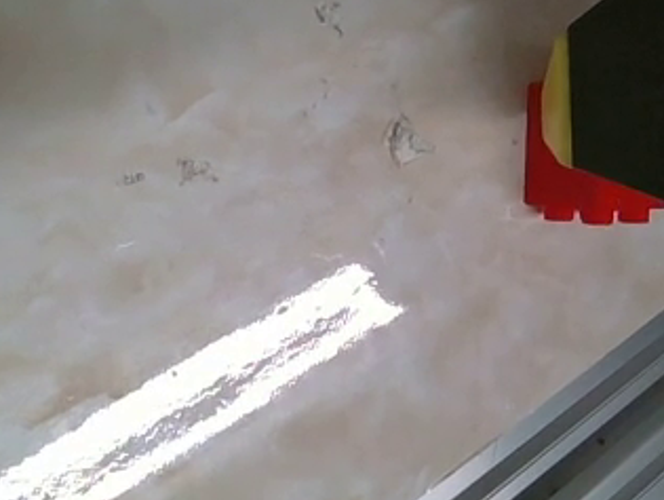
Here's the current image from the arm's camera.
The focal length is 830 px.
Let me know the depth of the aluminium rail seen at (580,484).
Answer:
292mm
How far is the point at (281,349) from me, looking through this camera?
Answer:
226mm
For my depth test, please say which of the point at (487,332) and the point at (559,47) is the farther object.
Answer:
the point at (487,332)
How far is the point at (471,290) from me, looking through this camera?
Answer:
256mm
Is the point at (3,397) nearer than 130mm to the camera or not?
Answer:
no
